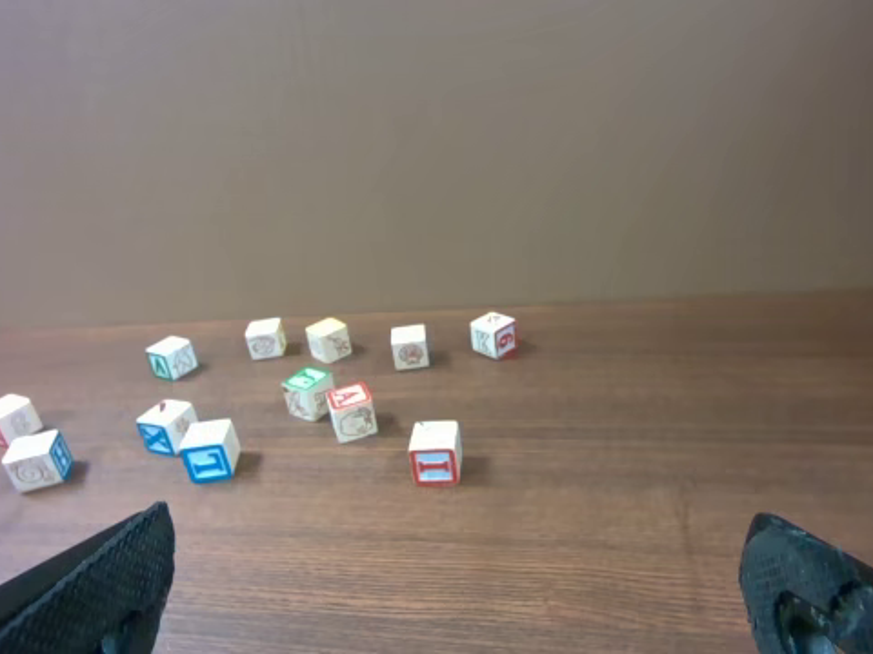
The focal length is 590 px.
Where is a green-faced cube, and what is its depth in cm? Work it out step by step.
Position in the image: (308, 384)
Edge pixels: (300, 416), (312, 367)
Apparent span = sqrt((312 - 300)**2 + (416 - 367)**2) = 50 px
Actual span ~ 4.0 cm
Distance = focal length * actual span / apparent span = 590 * 4.0 / 50 = 47.2 cm
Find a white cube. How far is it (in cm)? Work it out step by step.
Position in the image: (37, 460)
Edge pixels: (31, 436), (43, 485)
Apparent span = sqrt((43 - 31)**2 + (485 - 436)**2) = 50 px
Actual span ~ 3.7 cm
Distance = focal length * actual span / apparent span = 590 * 3.7 / 50 = 43.7 cm
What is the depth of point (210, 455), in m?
0.403
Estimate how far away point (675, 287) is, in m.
0.604
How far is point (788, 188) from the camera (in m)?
0.548
